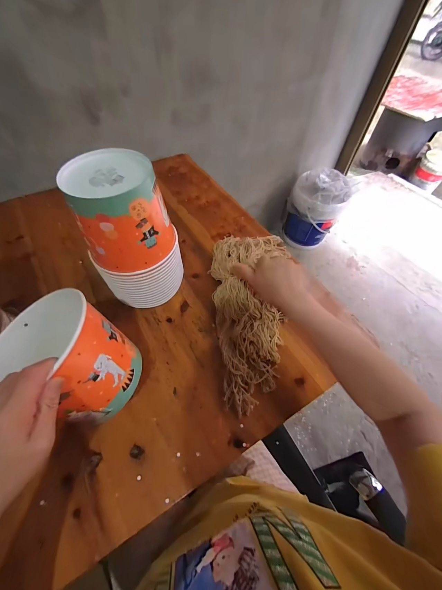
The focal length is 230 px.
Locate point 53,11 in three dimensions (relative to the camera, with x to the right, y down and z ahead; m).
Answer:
(-0.375, -0.634, 0.524)

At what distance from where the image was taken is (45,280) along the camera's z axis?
531 mm

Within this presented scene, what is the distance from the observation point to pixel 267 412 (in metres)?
0.393

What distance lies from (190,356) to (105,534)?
0.264 meters

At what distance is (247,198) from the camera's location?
1.309m

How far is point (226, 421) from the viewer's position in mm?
383

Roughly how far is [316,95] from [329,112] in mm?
170

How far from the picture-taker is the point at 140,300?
18.53 inches

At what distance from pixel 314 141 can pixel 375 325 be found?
105.0 centimetres

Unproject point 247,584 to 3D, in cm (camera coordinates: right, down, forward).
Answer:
(2.3, 25.5, 20.6)

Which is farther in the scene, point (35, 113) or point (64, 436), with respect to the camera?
point (35, 113)

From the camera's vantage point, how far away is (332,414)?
0.993m

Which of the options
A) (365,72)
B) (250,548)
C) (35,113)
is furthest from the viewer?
(365,72)

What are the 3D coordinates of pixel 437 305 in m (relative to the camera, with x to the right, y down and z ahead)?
(1.182, 0.058, 1.278)

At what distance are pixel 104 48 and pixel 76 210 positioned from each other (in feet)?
1.887

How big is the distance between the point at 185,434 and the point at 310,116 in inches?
54.51

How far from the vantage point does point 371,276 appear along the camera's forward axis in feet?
4.508

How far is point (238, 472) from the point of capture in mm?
478

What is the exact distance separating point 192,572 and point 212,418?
175 mm

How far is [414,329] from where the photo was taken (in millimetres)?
1209

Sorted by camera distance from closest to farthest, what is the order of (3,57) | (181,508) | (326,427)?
(181,508)
(3,57)
(326,427)

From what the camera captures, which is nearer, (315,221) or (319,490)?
(319,490)
